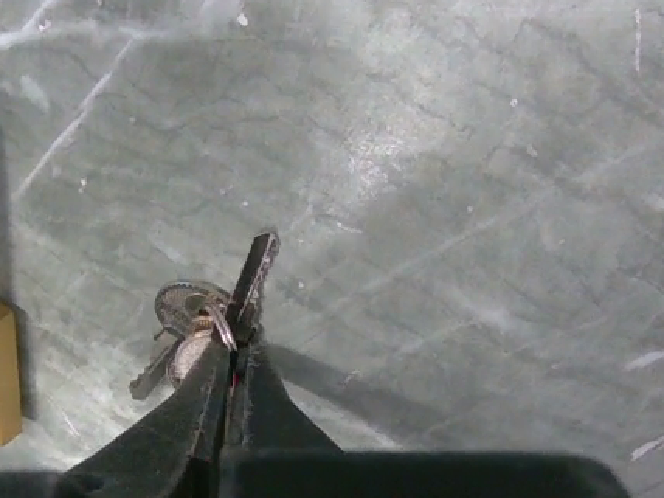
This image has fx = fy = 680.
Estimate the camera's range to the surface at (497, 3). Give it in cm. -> 10.9
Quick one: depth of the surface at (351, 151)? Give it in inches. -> 5.0
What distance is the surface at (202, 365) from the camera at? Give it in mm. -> 122
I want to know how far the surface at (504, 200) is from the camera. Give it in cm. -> 12.0
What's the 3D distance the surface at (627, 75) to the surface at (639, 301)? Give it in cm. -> 3.7
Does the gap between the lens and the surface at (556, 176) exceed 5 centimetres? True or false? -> true
